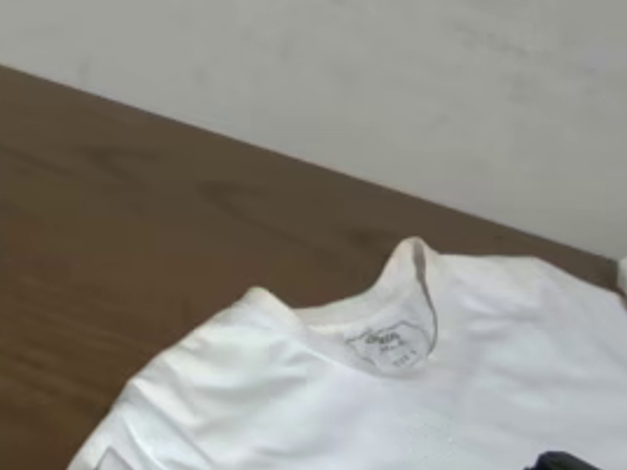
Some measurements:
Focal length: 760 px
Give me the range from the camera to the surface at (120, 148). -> About 52.8 cm from the camera.
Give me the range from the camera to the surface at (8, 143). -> About 47.0 cm from the camera.
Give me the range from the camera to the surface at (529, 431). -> About 43.3 cm from the camera.
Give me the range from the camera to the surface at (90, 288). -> About 38.3 cm from the camera.
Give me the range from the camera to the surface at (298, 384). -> About 37.1 cm from the camera.
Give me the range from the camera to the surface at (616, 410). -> About 48.9 cm from the camera.
